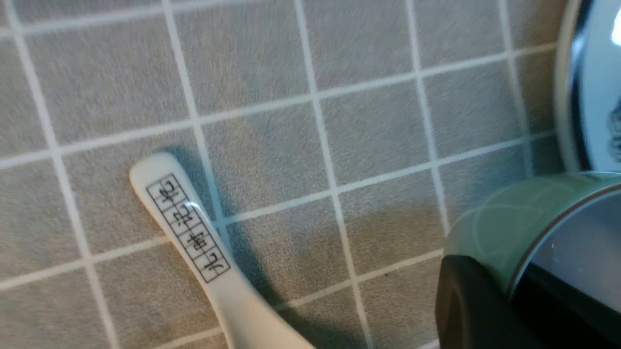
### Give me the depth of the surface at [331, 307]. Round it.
18 cm.

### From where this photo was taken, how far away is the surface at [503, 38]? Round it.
19 cm.

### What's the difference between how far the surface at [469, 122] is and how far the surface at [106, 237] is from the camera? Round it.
4 cm.

